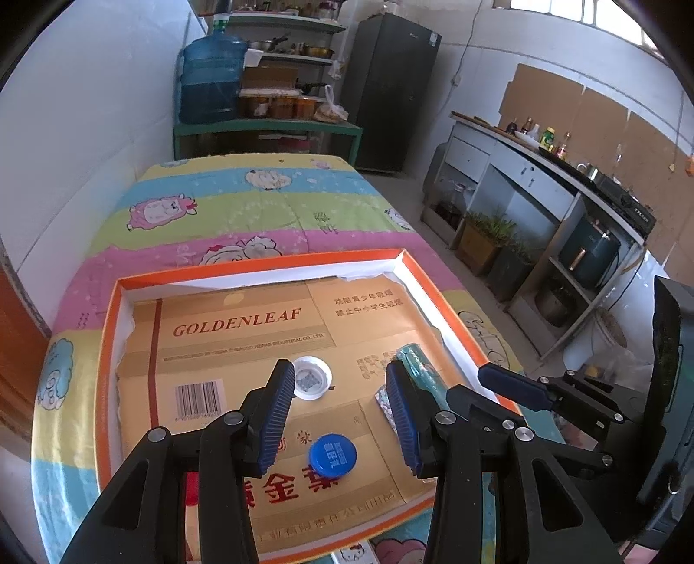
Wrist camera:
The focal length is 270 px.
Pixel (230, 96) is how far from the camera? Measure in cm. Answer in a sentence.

The distance between the lens and pixel (230, 96) is 78 cm.

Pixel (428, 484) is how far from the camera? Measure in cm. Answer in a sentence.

The distance between the lens and pixel (428, 484) is 15 cm.

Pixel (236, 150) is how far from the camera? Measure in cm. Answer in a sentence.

The distance between the lens and pixel (236, 150) is 151 cm.

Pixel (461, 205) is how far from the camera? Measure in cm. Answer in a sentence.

The distance between the lens and pixel (461, 205) is 142 cm.

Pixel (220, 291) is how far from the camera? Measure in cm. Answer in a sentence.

The distance between the lens and pixel (220, 291) is 23 cm.

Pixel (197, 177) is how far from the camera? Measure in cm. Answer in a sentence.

The distance between the lens and pixel (197, 177) is 42 cm.

